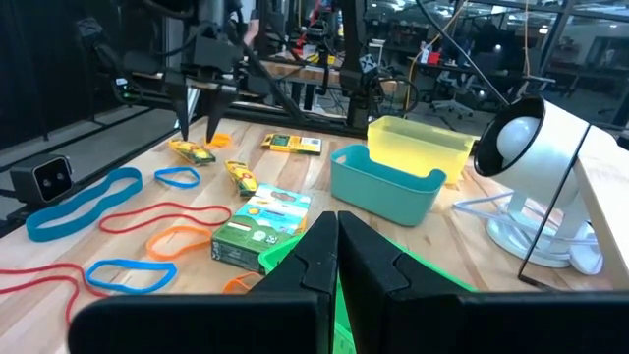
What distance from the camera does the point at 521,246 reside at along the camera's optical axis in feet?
1.304

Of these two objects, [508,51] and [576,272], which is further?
[508,51]

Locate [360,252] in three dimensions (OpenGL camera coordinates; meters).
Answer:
(0.012, -0.018, -0.077)

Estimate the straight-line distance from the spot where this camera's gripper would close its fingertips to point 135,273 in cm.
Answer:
27.1

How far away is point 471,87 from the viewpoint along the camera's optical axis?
352.4cm

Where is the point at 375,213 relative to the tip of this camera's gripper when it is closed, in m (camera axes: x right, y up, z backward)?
(0.078, -0.034, -0.337)

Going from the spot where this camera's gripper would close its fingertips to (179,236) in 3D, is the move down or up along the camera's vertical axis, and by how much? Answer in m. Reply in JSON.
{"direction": "down", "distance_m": 0.049}

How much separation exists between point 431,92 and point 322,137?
332.7 cm

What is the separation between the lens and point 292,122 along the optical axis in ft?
2.514

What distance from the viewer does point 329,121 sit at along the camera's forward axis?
2.601 ft

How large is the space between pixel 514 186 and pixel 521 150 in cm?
4.3

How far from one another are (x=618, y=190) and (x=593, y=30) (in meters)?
4.456

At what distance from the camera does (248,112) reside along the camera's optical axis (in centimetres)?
78.3

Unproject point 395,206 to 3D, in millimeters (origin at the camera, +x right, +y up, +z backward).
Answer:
(109, -41, -419)

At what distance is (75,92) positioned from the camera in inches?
114.23

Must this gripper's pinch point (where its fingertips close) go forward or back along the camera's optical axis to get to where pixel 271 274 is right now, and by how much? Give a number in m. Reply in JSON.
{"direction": "back", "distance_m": 0.044}

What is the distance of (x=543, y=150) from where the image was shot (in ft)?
1.080

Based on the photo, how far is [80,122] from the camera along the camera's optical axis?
3.008 m

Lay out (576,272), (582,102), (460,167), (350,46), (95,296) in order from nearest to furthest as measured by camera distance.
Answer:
(95,296), (576,272), (460,167), (350,46), (582,102)

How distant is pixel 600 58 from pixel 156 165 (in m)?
4.564

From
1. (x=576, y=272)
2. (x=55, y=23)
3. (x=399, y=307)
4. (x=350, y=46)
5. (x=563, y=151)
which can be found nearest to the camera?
(x=399, y=307)

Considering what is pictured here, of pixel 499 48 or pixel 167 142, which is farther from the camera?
pixel 499 48

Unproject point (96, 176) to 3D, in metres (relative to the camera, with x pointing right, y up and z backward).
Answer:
(-0.306, -0.001, -0.450)

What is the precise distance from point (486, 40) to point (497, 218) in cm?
392.8

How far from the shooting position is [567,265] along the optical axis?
383 millimetres

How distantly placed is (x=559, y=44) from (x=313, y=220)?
14.249ft

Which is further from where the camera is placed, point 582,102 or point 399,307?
point 582,102
